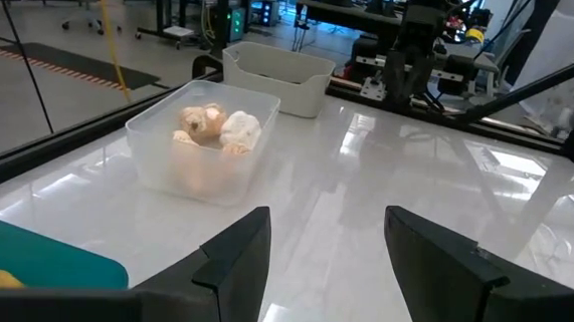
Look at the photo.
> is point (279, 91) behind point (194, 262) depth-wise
yes
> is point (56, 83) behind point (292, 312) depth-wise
yes
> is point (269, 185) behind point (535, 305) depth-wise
yes
